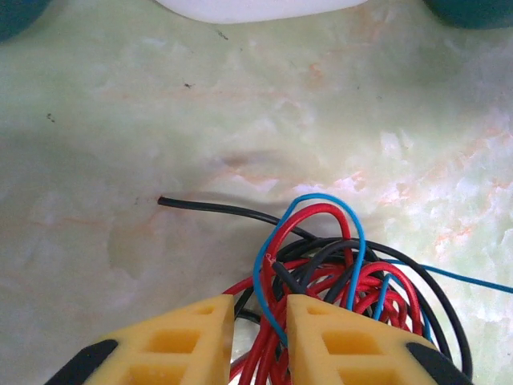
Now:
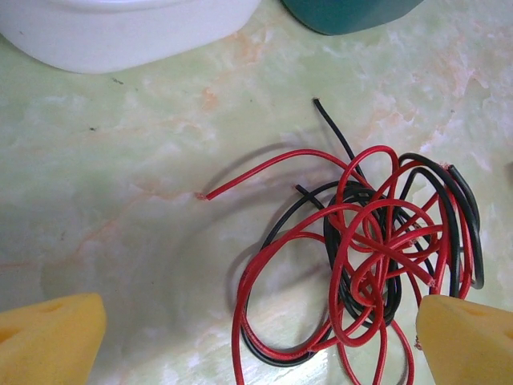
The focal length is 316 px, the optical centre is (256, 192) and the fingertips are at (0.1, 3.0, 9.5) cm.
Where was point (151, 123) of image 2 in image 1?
[249, 92]
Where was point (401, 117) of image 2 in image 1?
[511, 140]
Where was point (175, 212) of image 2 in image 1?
[258, 199]
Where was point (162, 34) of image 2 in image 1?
out of view
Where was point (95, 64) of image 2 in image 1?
[202, 10]
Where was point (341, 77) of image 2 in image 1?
[458, 79]
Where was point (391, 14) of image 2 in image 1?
out of view
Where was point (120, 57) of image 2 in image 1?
[230, 8]
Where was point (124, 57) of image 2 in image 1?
[234, 9]
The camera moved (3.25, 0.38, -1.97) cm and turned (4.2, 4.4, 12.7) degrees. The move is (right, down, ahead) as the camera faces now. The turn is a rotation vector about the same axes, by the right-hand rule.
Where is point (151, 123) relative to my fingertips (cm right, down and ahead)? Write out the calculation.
In image 1: (249, 92)
Lens distortion: small
With the camera's turn undone = (249, 92) rotated by (-4.2, -4.4, -12.7) degrees = (206, 123)
Disparity in x = 206 - 151 = 55 px
Pixels from centre = 206 - 256 = -50 px
Depth = (focal length · move right - pixels from centre · move ahead) / disparity = (316 · 3.25 - (-50) · (-1.97)) / 55 = (1027 - 98.5) / 55 = 928.5 / 55 = 16.9 cm
Right of the camera = (x - centre x) · depth / focal length = (151 - 256) · 16.9 / 316 = -5.6 cm
Down from the camera = (y - centre y) · depth / focal length = (123 - 192) · 16.9 / 316 = -3.7 cm
Offset = (right, down, depth) - fingertips = (-5.6, -3.7, 16.9) - (0.1, 3.0, 9.5) = (-5.7, -6.7, 7.4) cm
Between the fingers? no
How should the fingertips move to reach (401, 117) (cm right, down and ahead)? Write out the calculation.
In image 1: (511, 140)
Lens distortion: small
With the camera's turn undone = (511, 140) rotated by (-4.2, -4.4, -12.7) degrees = (456, 117)
Disparity in x = 456 - 401 = 55 px
Pixels from centre = 456 - 256 = 200 px
Depth = (focal length · move right - pixels from centre · move ahead) / disparity = (316 · 3.25 - 200 · (-1.97)) / 55 = (1027 - (-394)) / 55 = 1421 / 55 = 25.8 cm
Right of the camera ≈ 12.0 cm
Down from the camera ≈ -6.2 cm
Offset = (right, down, depth) - fingertips = (12.0, -6.2, 25.8) - (0.1, 3.0, 9.5) = (11.9, -9.2, 16.3) cm
Between the fingers? no
